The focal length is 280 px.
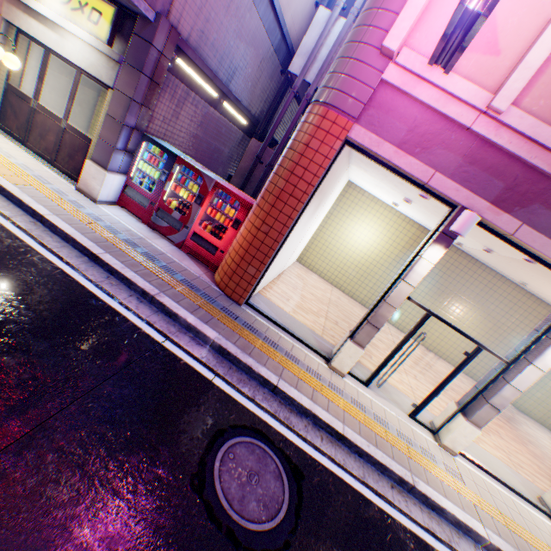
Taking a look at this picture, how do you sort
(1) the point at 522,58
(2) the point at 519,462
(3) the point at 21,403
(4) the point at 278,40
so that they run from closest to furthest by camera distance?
(3) the point at 21,403
(1) the point at 522,58
(2) the point at 519,462
(4) the point at 278,40

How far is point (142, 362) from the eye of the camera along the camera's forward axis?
3980mm

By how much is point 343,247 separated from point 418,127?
811 centimetres

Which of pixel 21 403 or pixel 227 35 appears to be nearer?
pixel 21 403

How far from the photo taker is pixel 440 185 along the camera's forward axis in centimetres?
508

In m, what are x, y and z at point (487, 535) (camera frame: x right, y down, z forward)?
(3.45, 4.23, 4.48)

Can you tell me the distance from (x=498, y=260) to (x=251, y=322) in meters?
8.39

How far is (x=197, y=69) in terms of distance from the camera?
746cm

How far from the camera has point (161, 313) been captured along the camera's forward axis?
5070 millimetres

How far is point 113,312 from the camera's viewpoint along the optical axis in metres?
4.48

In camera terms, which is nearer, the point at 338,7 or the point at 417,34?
the point at 417,34

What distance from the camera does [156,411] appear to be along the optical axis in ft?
11.4

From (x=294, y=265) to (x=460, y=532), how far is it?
31.5 feet

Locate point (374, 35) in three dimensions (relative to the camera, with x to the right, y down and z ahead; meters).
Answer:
(1.75, -4.23, 4.86)

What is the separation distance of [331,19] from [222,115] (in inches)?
180

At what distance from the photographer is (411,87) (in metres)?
4.80

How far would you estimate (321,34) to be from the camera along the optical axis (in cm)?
898

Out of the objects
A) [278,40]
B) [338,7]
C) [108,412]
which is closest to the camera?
[108,412]

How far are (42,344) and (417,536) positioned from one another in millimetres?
5760

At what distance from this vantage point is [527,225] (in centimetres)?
488

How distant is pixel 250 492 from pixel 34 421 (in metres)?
2.43

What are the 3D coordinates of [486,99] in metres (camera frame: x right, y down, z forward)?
(3.46, -2.88, 4.51)
